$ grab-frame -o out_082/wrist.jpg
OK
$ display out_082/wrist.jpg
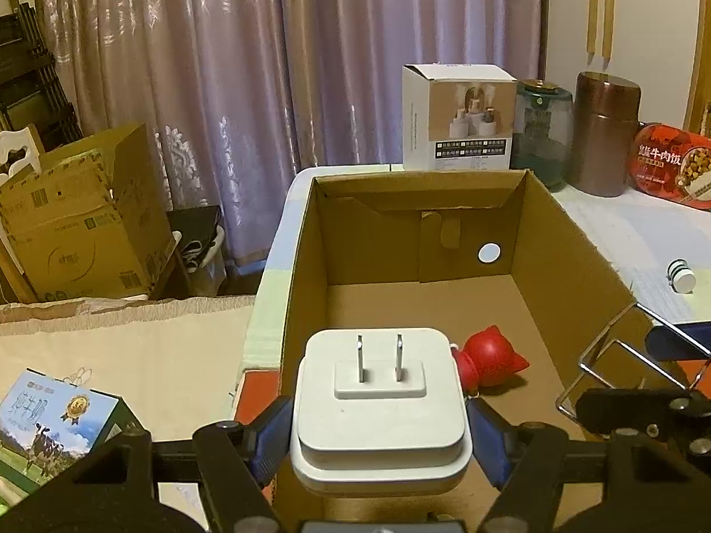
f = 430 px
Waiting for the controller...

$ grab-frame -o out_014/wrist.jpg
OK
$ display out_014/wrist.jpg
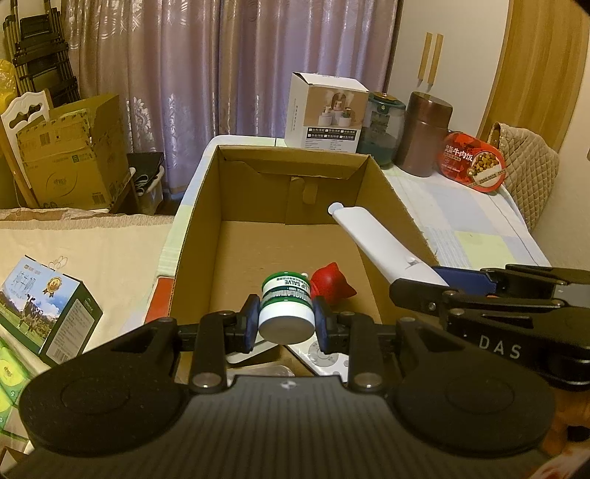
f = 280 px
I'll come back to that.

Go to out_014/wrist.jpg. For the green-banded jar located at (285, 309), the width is 0.027m.
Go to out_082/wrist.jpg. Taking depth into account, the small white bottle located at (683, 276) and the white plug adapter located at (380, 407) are 0.475m apart.
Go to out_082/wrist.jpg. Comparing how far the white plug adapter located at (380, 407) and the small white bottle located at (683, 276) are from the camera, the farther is the small white bottle.
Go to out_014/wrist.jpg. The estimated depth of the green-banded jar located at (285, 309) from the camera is 0.130m.
